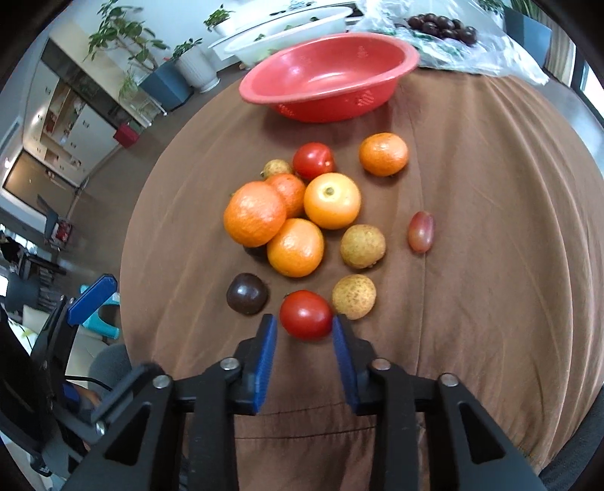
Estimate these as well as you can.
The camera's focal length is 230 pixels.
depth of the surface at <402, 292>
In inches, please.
5.5 in.

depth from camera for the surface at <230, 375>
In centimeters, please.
7.1 cm.

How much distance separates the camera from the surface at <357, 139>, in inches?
7.5 in.

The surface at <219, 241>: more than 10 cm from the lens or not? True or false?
True.

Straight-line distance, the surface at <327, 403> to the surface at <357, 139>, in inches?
8.6 in.

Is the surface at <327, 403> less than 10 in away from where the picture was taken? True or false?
True.

